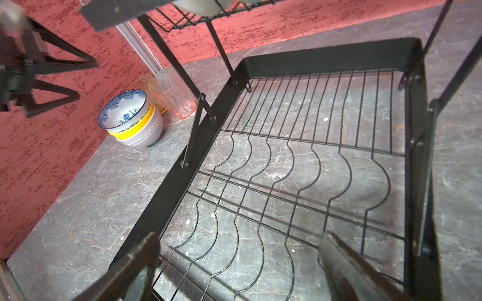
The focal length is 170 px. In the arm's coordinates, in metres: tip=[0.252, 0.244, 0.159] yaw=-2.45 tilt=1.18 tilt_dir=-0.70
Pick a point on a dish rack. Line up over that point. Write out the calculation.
Dish rack: at (305, 156)
Spot straight below the gripper: (286, 268)
Error right in the image ≈ 0.056 m
Error up in the image ≈ 0.133 m
Image right, in the arm's axes = (cos(yaw), sin(yaw)) = (cos(-2.45), sin(-2.45)) = (-0.770, -0.638)
Image up, in the arm's axes = (-sin(yaw), cos(yaw)) = (0.638, -0.770)
Move = error right * image right + error up * image up = 0.056 * (-0.770, -0.638) + 0.133 * (0.638, -0.770) = (0.042, -0.138) m
New position = tip + move = (0.252, 0.244) + (0.042, -0.138) = (0.294, 0.106) m
Distance to move = sqrt(0.042^2 + (-0.138)^2) = 0.144 m
Already lined up (within 0.02 m)? 0.144 >= 0.02, so no
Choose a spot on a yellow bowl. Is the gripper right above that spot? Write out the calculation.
Yellow bowl: at (124, 135)
Spot straight below the gripper: (286, 268)
Error right in the image ≈ -0.291 m
Error up in the image ≈ 0.233 m
Image right, in the arm's axes = (cos(yaw), sin(yaw)) = (cos(-2.45), sin(-2.45)) = (-0.770, -0.638)
Image up, in the arm's axes = (-sin(yaw), cos(yaw)) = (0.638, -0.770)
Move = error right * image right + error up * image up = -0.291 * (-0.770, -0.638) + 0.233 * (0.638, -0.770) = (0.373, 0.006) m
New position = tip + move = (0.252, 0.244) + (0.373, 0.006) = (0.625, 0.250) m
Distance to move = sqrt(0.373^2 + 0.006^2) = 0.373 m
Lined up (within 0.02 m)? 0.373 >= 0.02, so no
